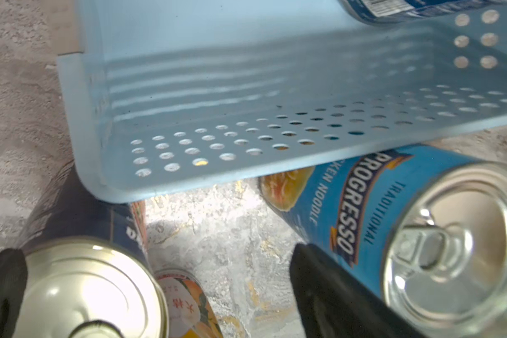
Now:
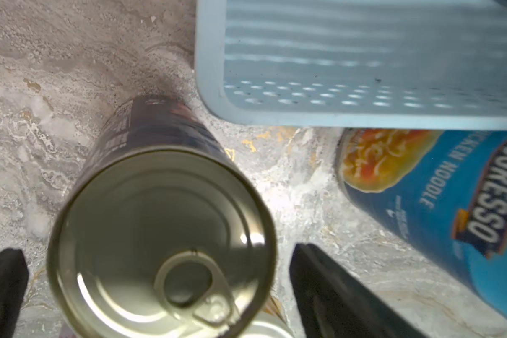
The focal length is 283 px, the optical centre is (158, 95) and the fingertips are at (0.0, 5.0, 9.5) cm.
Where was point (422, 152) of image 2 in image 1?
[307, 175]
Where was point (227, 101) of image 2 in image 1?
[109, 187]
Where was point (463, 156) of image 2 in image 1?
[331, 178]
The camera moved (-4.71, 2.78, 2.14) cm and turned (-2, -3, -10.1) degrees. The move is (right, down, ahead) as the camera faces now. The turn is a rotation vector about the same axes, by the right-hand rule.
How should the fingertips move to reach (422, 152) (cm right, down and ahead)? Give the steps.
Same point in image 1: (307, 175)
Lens distortion: small
With the camera's turn undone = (307, 175) rotated by (2, 3, 10.1) degrees = (309, 193)
Disparity in x = 309 − 422 = -113 px
Pixels from centre = 309 − 158 = 151 px
Depth = (focal length × move right − pixels from centre × move ahead) / disparity = (283 × (-4.71) − 151 × 2.14) / (-113) = (-1332.93 − 323.14) / (-113) = -1656.07 / (-113) = 14.7 cm
Right of the camera ≈ 13.8 cm
Down from the camera ≈ 2.8 cm
From the fingertips = (right, down, depth) − fingertips = (13.8, 2.8, 14.7) − (0.0, 5.0, 9.5) = (13.8, -2.2, 5.2) cm
Between the fingers? no
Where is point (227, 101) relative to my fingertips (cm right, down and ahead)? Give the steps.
Same point in image 1: (109, 187)
Lens distortion: small
With the camera's turn undone = (109, 187) rotated by (2, 3, 10.1) degrees = (110, 167)
Disparity in x = 110 − 227 = -117 px
Pixels from centre = 110 − 158 = -48 px
Depth = (focal length × move right − pixels from centre × move ahead) / disparity = (283 × (-4.71) − (-48) × 2.14) / (-117) = (-1332.93 − (-102.72)) / (-117) = -1230.21 / (-117) = 10.5 cm
Right of the camera = (x − centre x) × depth / focal length = (227 − 158) × 10.5 / 283 = 2.6 cm
Down from the camera = (y − centre y) × depth / focal length = (101 − 95) × 10.5 / 283 = 0.2 cm
From the fingertips = (right, down, depth) − fingertips = (2.6, 0.2, 10.5) − (0.0, 5.0, 9.5) = (2.6, -4.8, 1.0) cm
Between the fingers? no
